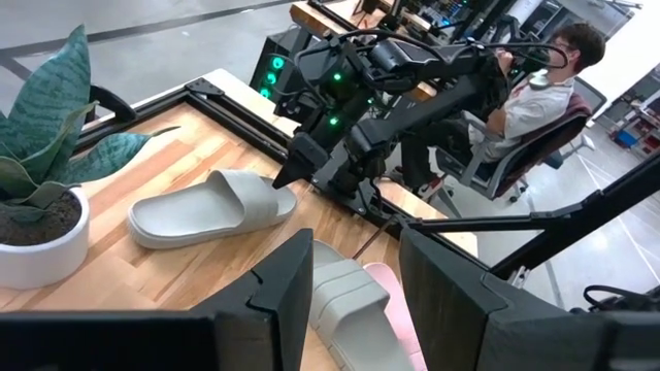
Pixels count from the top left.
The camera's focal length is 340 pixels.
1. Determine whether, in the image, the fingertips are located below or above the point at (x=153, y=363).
above
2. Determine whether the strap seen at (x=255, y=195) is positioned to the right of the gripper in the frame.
no
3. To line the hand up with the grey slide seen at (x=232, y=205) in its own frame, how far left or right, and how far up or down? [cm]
16.5 cm left, then 14.6 cm down
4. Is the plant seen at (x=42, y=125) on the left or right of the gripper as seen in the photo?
left
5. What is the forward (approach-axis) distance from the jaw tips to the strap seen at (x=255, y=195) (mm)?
371 mm
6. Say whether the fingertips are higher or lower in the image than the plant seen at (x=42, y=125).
lower
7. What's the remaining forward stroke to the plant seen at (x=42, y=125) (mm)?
210 mm
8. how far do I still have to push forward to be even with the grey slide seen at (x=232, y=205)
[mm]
378 mm
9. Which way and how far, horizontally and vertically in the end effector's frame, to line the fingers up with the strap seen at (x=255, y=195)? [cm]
12.7 cm left, then 12.6 cm down
